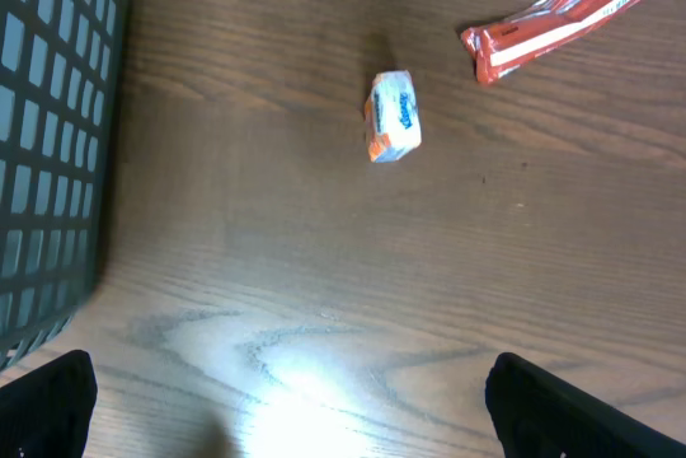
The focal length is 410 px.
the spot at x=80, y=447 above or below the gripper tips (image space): Below
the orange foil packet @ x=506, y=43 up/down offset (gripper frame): Up 6.1 centimetres
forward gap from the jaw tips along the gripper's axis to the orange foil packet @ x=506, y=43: 30.3 centimetres
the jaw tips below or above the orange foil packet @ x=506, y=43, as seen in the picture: Below
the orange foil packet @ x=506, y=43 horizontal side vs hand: Right
